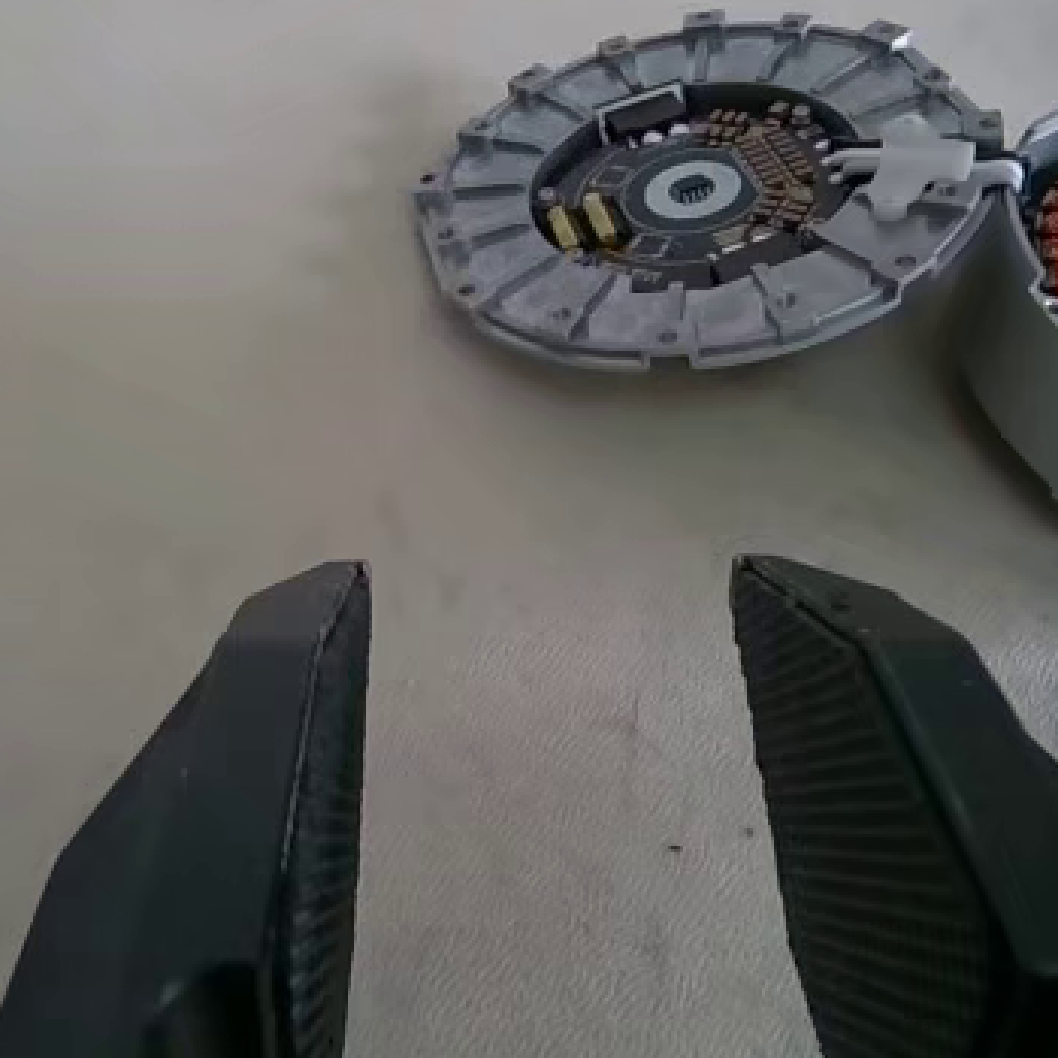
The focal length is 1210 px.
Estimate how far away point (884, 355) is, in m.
0.183
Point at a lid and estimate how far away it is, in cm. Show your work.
Position in the image: (717, 191)
Edges: (436, 277), (979, 108)
Apparent size = √((979 - 436)² + (277 - 108)²) = 569 px
True size ≈ 8.4 cm
Depth = focal length × true size / apparent size = 1210 × 8.4 / 569 = 17.9 cm
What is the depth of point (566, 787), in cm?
13.6
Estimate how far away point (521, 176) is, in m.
0.196
